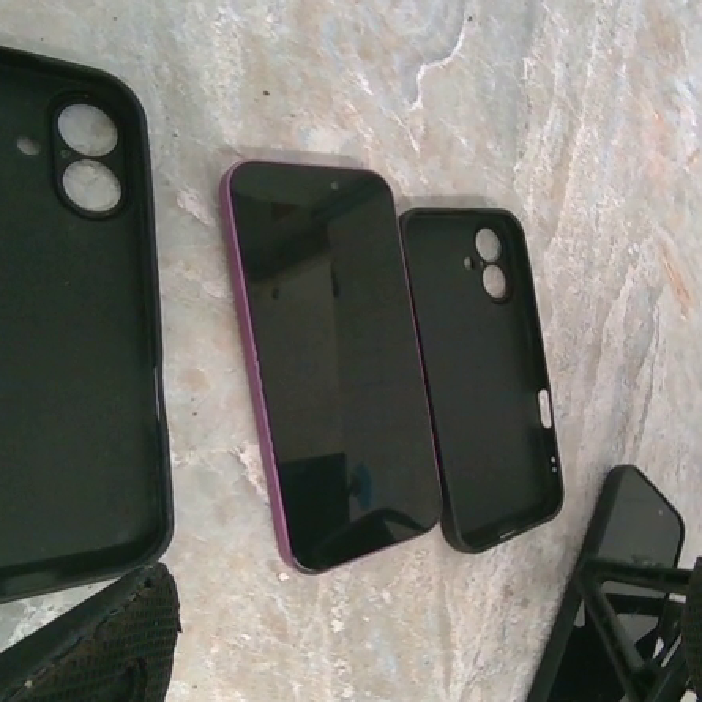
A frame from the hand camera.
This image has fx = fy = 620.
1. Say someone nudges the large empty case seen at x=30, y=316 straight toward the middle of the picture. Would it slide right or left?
right
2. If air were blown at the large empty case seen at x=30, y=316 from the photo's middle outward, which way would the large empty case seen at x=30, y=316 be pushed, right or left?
left
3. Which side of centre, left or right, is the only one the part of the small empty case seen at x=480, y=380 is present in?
right
